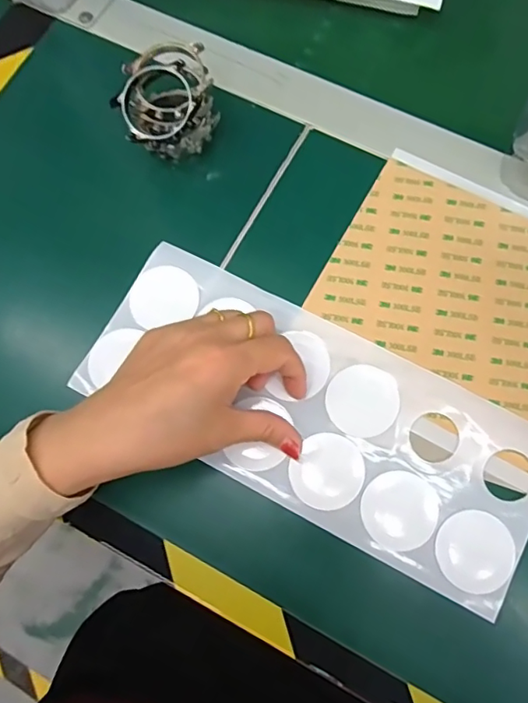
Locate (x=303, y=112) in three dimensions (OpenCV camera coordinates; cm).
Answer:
(2.9, -16.8, 37.4)

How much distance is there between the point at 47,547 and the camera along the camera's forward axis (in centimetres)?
102.3

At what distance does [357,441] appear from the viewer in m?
0.299

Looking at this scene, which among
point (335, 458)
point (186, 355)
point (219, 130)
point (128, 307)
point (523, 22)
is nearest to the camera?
point (186, 355)

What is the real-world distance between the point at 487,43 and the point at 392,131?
329mm

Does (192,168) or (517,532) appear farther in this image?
(192,168)

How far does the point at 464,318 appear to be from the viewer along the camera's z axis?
317 mm

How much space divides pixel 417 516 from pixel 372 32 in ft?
1.176

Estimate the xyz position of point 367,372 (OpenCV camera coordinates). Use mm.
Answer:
(63, 13, 310)

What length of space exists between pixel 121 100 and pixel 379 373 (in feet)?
0.778

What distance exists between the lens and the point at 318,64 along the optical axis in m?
0.409

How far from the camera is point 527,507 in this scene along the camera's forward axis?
10.95 inches

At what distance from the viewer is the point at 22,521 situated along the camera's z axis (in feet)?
0.858

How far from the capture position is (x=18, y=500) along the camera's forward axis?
0.817 feet

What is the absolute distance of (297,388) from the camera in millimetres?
303

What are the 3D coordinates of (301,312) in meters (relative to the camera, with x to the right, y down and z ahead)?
(0.025, -0.024, 0.327)

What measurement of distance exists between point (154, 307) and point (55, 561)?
880mm

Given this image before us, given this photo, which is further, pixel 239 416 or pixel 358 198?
pixel 358 198

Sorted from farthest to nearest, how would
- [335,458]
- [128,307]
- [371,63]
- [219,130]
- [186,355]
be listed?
[371,63] > [219,130] > [128,307] > [335,458] > [186,355]

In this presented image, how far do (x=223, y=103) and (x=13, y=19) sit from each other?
0.201 metres

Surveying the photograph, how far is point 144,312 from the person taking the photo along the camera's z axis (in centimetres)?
33.7

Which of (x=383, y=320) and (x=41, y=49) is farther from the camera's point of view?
(x=41, y=49)

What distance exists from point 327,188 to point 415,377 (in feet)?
0.469
